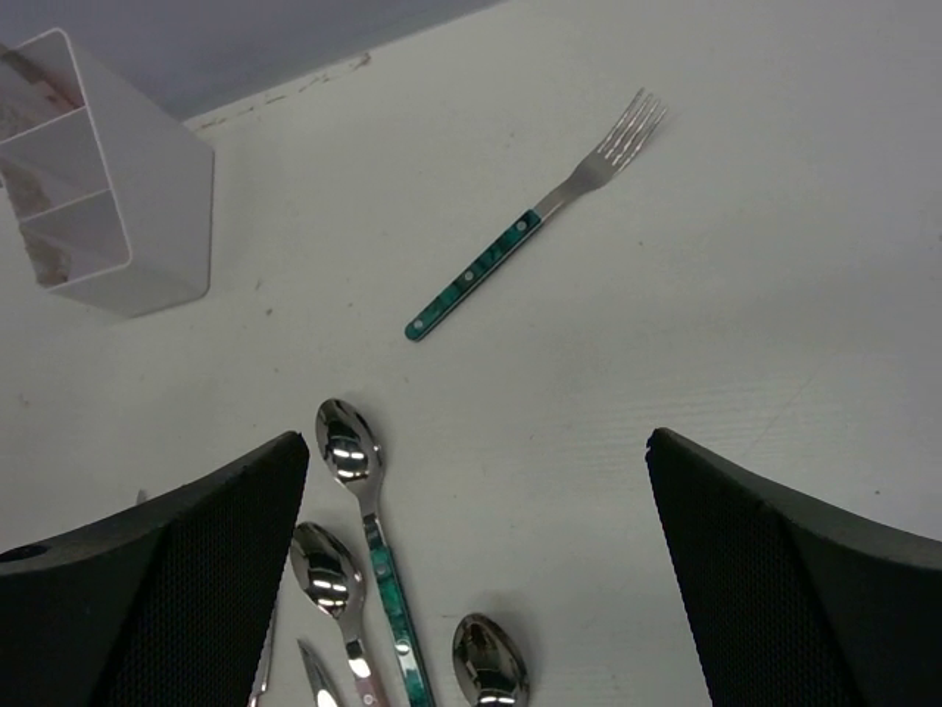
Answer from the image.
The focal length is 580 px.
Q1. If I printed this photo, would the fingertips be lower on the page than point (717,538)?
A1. No.

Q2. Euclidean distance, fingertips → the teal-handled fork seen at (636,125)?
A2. Around 296 mm.

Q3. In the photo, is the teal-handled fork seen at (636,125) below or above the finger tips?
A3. Above.

